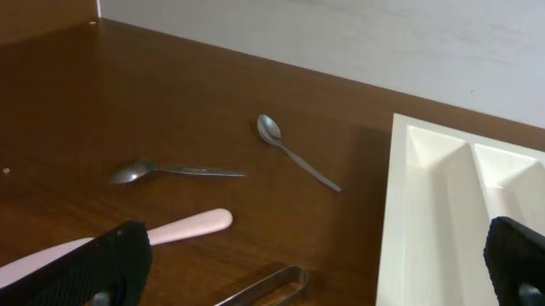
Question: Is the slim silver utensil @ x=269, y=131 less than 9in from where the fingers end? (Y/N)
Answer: N

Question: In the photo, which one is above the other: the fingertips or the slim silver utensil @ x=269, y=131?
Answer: the slim silver utensil @ x=269, y=131

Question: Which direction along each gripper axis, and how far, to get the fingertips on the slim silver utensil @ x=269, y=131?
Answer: 2.5in to the left; 5.6in down; 12.3in forward

